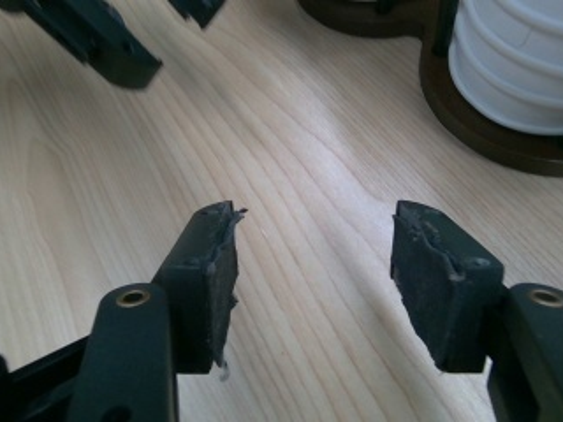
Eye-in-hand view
closer one (point column 6, row 65, point column 438, row 199)	Point column 438, row 199.
point column 6, row 65 to point column 410, row 72 dist	25.5 cm.
larger camera distance point column 289, row 357 or point column 410, row 72	Point column 410, row 72.
